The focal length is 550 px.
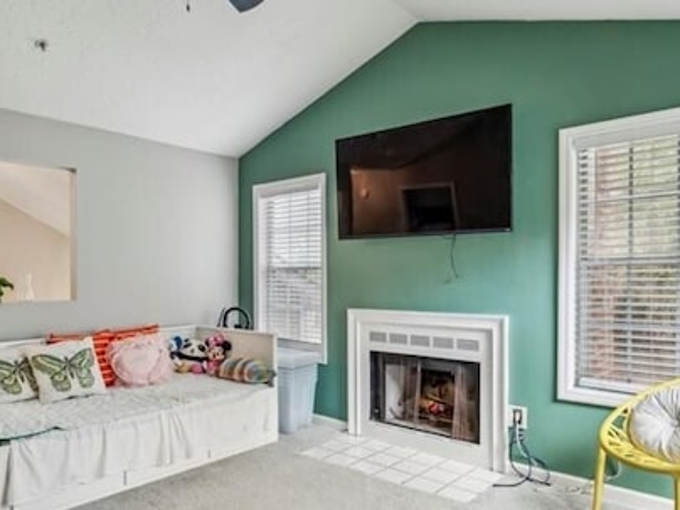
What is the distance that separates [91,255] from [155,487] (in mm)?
1782

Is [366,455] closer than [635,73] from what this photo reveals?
No

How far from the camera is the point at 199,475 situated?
3.25m

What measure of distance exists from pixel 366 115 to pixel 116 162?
1.92m

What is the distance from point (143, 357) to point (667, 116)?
336 centimetres

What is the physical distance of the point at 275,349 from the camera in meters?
3.88

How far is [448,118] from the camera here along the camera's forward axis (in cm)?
362

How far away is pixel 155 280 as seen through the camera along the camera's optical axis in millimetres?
4377

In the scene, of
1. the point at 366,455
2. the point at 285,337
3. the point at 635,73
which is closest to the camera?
the point at 635,73

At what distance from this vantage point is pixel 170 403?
3.24m

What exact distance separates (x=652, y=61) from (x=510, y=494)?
2.40 metres

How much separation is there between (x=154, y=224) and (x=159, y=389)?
147cm

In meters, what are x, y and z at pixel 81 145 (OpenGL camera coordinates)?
(-1.88, 0.79, -3.92)

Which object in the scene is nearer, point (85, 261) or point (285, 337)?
point (85, 261)

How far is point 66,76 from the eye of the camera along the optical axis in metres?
3.37

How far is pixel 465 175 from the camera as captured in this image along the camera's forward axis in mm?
3530

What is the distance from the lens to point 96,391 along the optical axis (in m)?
3.30

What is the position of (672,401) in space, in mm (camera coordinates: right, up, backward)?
(1519, -679, -2664)

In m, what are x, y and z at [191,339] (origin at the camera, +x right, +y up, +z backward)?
(-1.22, -0.69, -4.40)

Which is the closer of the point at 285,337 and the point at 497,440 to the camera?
the point at 497,440

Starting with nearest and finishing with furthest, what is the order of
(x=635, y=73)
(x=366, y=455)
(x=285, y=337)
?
1. (x=635, y=73)
2. (x=366, y=455)
3. (x=285, y=337)

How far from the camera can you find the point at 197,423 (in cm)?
330

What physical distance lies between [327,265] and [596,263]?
1934 mm
